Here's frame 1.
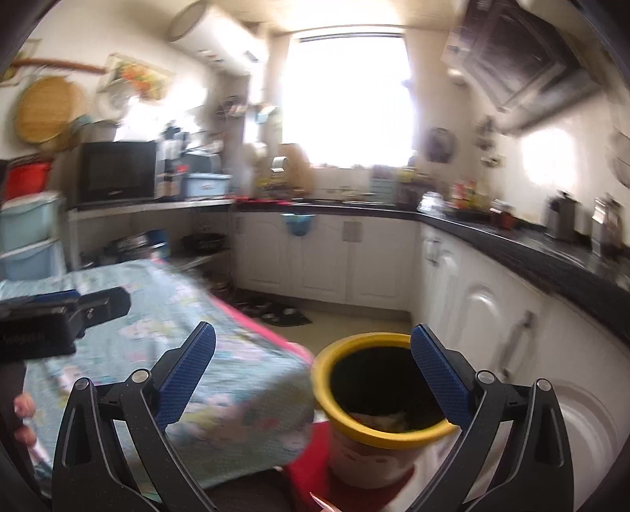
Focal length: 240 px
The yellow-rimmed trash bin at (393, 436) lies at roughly 0.2 m from the camera.
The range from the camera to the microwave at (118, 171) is 0.7 m.
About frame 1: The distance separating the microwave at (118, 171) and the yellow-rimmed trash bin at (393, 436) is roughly 1.2 m.
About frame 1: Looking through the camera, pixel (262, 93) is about 1.9 m away.
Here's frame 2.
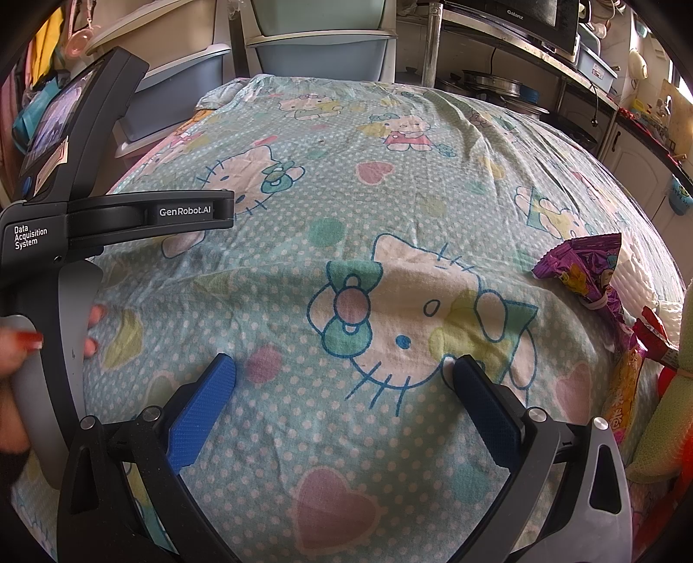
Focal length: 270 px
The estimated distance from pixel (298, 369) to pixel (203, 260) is 0.1 m.
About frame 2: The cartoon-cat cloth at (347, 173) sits 0.2 m from the camera.
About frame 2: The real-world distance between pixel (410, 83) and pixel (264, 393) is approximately 0.9 m.
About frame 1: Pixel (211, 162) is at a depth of 1.6 m.
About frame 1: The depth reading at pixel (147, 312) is 0.4 m.
